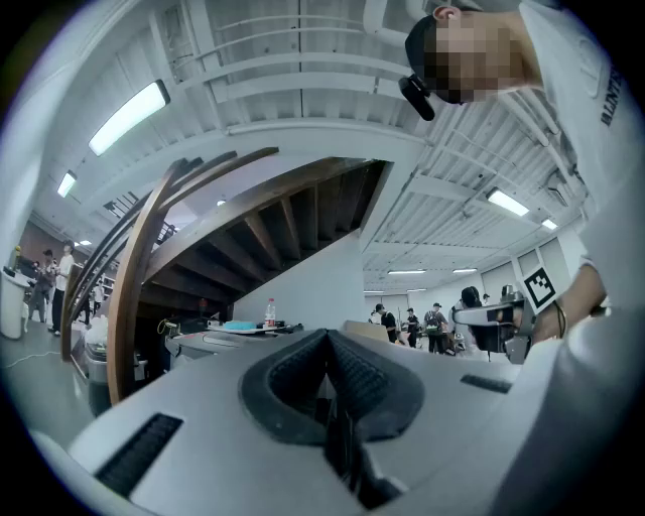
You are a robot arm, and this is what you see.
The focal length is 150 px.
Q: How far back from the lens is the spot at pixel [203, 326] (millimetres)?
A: That's 1083 mm.
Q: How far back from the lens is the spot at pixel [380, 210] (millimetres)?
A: That's 1723 mm.
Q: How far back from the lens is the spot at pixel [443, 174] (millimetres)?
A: That's 1410 mm.
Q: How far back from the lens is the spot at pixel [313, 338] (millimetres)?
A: That's 100 mm.
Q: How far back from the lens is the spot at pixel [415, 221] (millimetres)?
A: That's 2291 mm.
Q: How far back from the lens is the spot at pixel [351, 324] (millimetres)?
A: That's 1861 mm.
